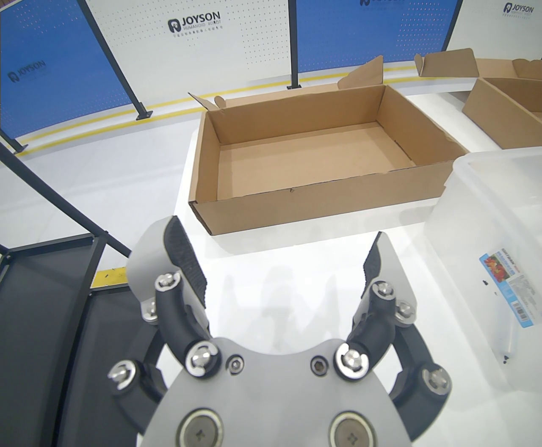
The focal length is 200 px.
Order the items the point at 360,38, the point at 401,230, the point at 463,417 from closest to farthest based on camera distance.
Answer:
the point at 463,417 < the point at 401,230 < the point at 360,38

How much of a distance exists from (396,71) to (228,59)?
1419 millimetres

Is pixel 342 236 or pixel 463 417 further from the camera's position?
pixel 342 236

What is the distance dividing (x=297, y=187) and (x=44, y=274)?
66.5cm

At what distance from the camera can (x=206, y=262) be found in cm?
23.9

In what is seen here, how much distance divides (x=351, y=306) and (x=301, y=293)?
4.9cm

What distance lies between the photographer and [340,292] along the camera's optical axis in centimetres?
20.5

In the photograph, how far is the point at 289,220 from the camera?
10.00 inches

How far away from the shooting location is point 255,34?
1340 millimetres

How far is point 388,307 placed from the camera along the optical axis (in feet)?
0.257

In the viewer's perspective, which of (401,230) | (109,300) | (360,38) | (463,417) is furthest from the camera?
(360,38)

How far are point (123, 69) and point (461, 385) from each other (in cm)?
216.9

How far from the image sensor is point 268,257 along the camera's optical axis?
0.235 m

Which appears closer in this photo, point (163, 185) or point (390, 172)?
point (390, 172)

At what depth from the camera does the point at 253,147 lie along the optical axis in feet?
1.195

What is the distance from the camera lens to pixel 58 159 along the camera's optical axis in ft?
5.164

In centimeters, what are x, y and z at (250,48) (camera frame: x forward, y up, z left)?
(140.5, 126.9, 11.5)

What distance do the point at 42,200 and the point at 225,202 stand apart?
1.874 meters

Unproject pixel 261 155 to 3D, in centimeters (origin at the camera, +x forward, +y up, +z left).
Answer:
(35.1, 12.0, 0.7)

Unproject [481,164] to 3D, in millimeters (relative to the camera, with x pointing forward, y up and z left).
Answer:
(170, 55, -197)

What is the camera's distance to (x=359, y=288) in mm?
205

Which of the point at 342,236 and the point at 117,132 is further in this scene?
the point at 117,132

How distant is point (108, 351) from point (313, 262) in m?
0.839
